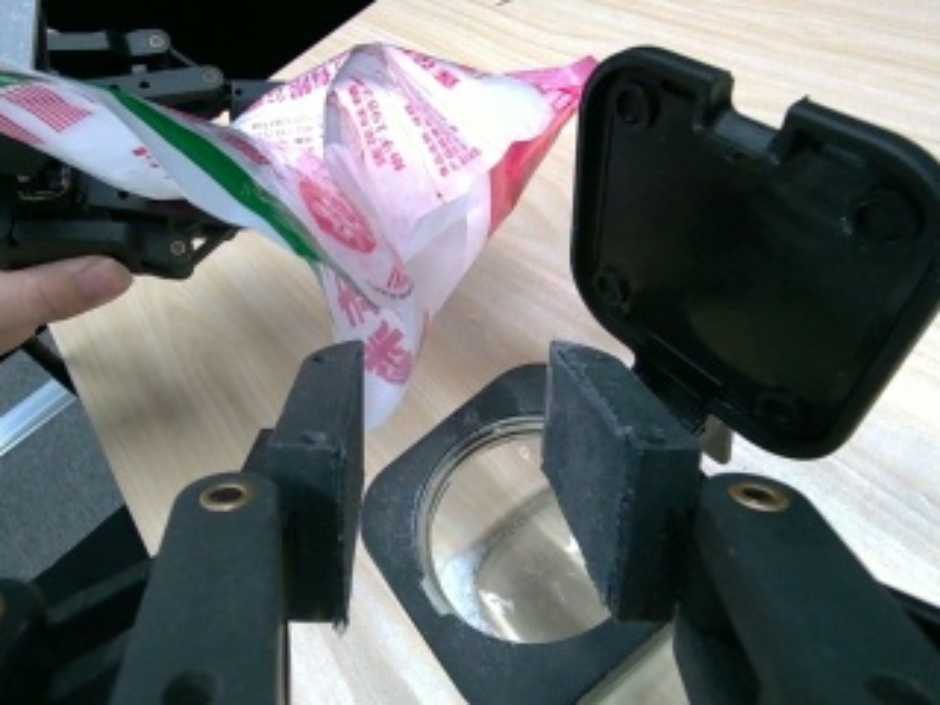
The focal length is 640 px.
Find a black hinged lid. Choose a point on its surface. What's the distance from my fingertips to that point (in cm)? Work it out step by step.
Where the fingertips would meet: at (451, 401), depth ~ 11.2 cm
Black hinged lid: at (771, 242), depth ~ 11.1 cm
Forward = object depth - fingertip depth = 11.1 - 11.2 = -0.1 cm
Right of the fingertips ~ 5.6 cm
Down from the fingertips ~ -2.8 cm
Total distance = sqrt(forward**2 + right**2 + down**2) = sqrt((-0.1)**2 + 5.6**2 + (-2.8)**2) = 6.3 cm
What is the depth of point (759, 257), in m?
0.11
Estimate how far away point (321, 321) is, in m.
0.33
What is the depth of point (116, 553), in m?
0.41
